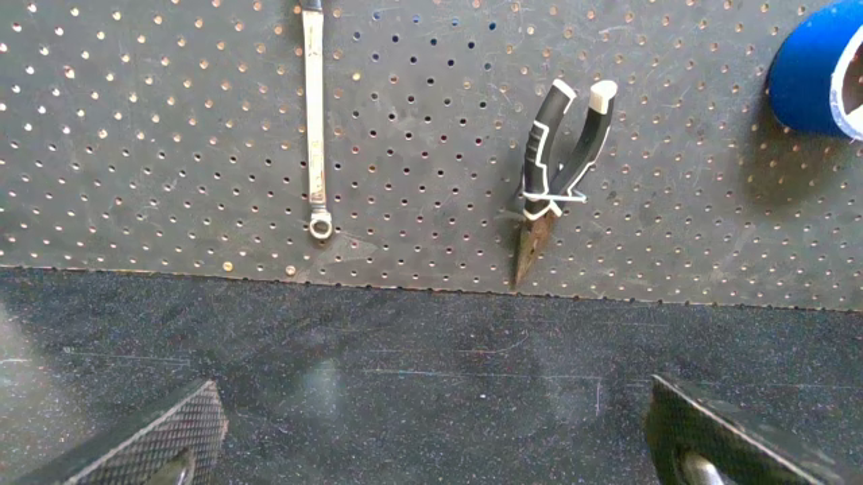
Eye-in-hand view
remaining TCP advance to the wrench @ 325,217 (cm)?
about 24.3 centimeters

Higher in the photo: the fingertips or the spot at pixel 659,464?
the fingertips

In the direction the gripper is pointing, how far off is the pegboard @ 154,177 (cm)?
about 23.9 centimeters

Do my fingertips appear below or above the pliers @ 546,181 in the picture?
below

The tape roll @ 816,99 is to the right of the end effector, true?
yes

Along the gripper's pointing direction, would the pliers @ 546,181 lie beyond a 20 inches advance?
no

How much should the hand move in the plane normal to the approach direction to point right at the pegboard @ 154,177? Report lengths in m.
0.223 meters to the left, then 0.030 meters down

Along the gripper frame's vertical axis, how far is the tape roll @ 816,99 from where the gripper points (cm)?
3.3 centimeters up

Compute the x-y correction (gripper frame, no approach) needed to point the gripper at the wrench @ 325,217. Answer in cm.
9.3 centimeters to the left, then 6.2 centimeters down

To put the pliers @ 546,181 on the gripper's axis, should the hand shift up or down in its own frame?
down

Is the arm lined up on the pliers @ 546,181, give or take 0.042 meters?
no

